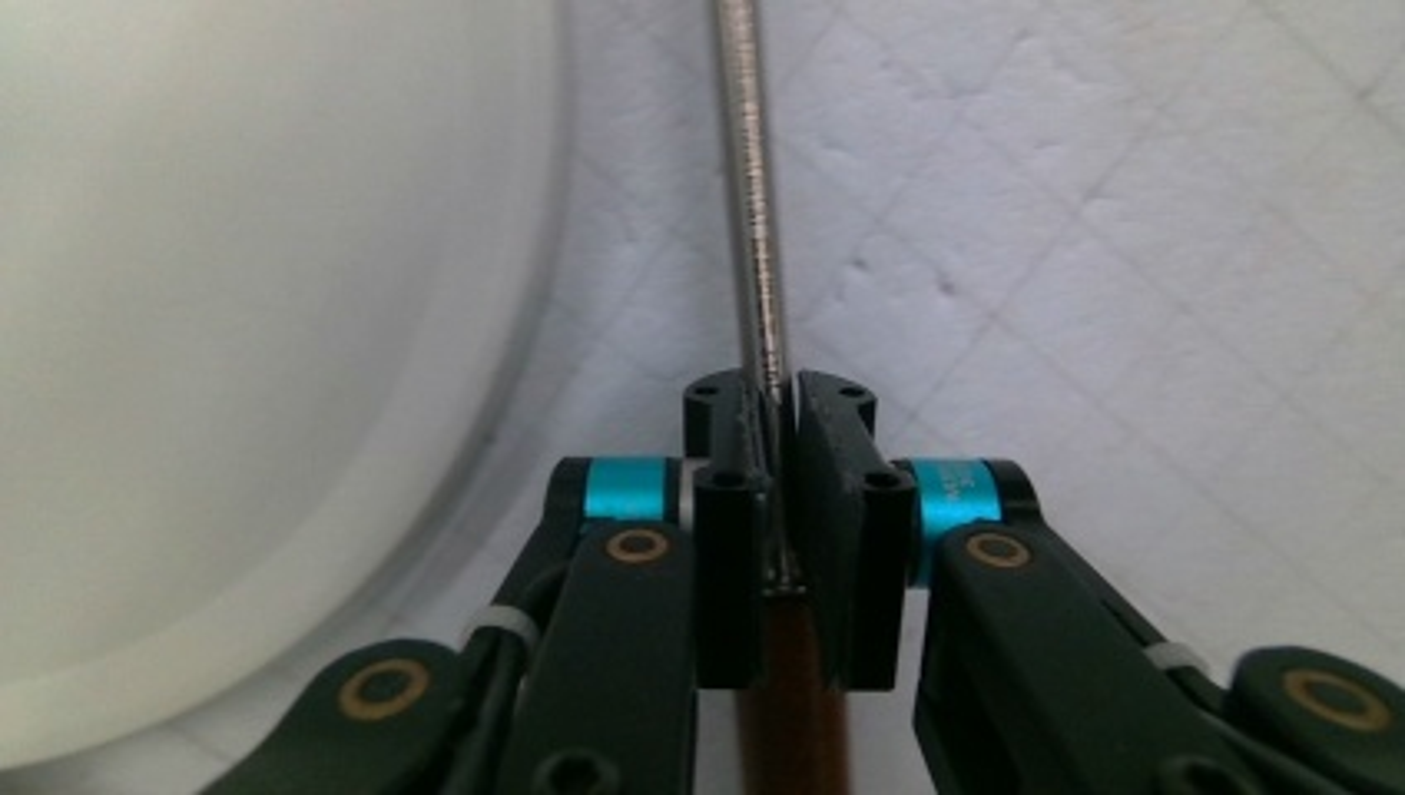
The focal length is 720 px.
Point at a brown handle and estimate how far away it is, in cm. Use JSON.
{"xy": [793, 717], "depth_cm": 9.2}
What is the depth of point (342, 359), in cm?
9.9
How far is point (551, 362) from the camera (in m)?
0.111
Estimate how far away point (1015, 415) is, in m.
0.115
